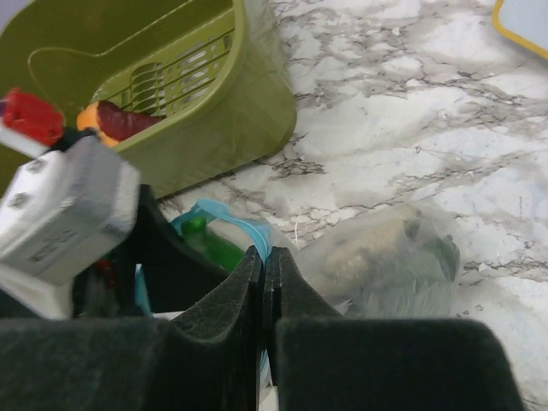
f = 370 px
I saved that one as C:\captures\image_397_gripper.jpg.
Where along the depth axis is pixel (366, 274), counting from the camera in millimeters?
About 310 millimeters.
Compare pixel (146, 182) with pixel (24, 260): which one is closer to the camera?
Pixel (24, 260).
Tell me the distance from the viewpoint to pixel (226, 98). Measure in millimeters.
About 323 millimeters.
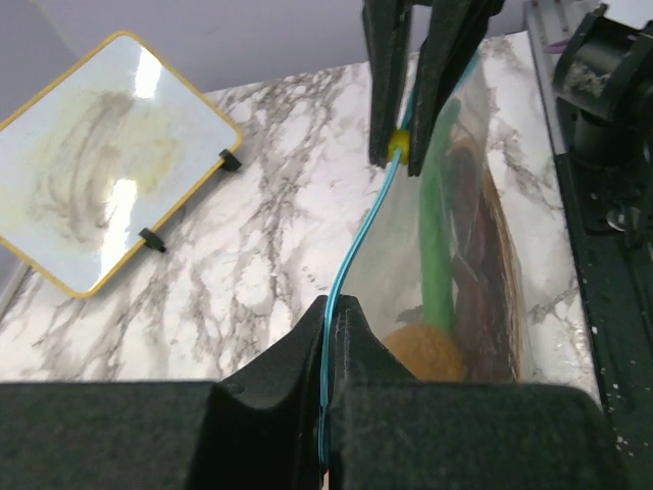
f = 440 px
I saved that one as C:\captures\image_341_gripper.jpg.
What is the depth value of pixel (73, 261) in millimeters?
About 549 millimeters.
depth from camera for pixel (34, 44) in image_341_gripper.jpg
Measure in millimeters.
About 746 millimeters.
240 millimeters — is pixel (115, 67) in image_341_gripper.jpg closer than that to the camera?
Nope.
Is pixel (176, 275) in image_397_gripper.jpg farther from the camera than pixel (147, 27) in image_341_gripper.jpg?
Nope.
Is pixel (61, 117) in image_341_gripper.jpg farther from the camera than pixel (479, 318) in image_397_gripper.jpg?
Yep.
